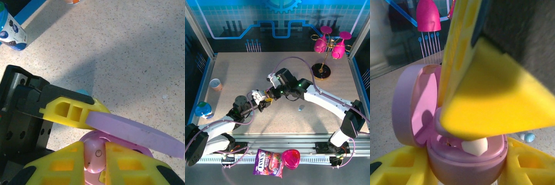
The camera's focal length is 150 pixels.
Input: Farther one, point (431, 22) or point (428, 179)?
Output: Point (431, 22)
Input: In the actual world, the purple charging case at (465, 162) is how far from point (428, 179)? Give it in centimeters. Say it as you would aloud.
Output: Two centimetres
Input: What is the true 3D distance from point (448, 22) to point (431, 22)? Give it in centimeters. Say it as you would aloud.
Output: Thirty centimetres
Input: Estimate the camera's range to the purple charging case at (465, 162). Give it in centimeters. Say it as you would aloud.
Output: Six centimetres
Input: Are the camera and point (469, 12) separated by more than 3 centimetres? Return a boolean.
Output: True
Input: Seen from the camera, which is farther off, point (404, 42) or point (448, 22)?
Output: Point (448, 22)
